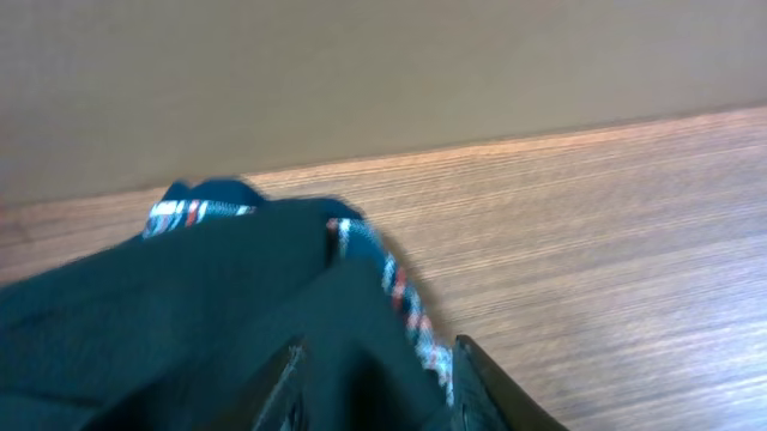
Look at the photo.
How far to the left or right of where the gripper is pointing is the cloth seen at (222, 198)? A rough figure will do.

left: 8 centimetres

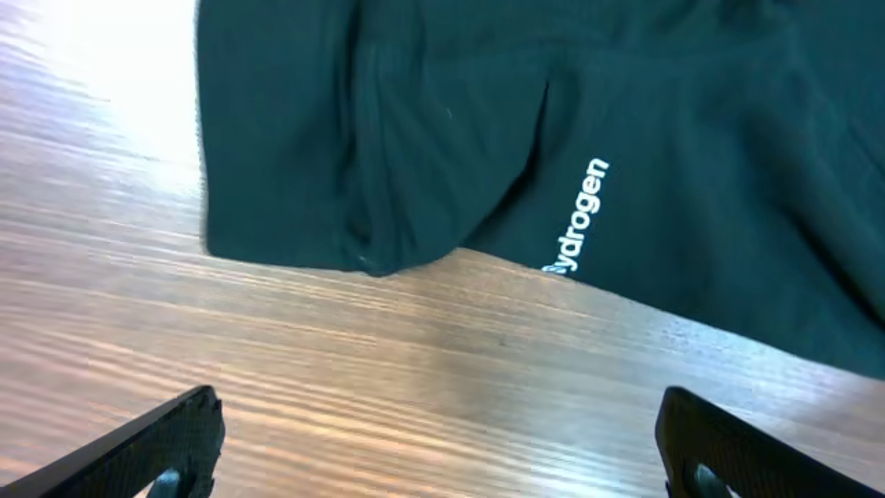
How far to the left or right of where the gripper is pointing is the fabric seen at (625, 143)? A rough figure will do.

right: 9 centimetres

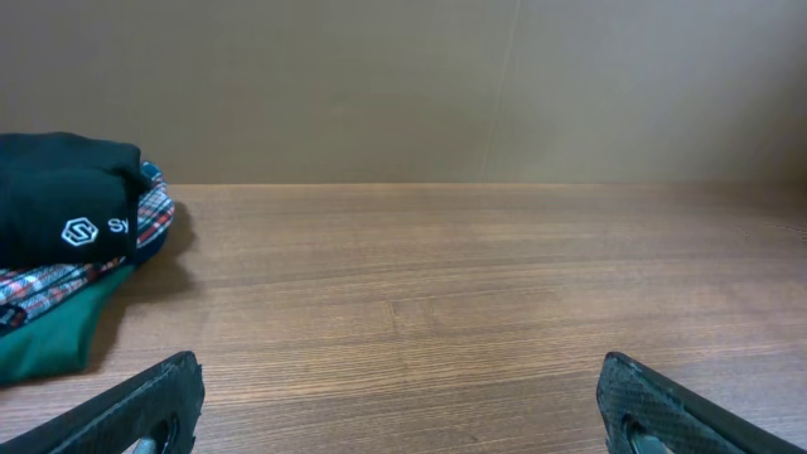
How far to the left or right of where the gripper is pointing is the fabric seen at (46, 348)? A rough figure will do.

left: 25 centimetres

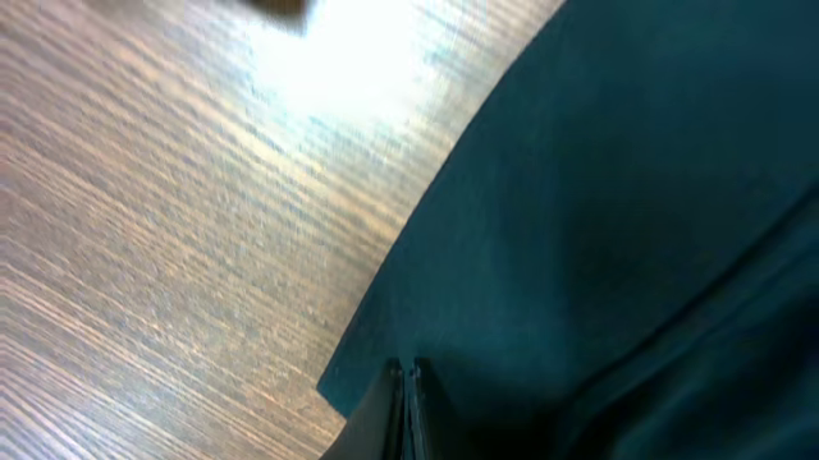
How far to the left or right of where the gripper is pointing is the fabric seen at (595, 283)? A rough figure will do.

right: 5 centimetres

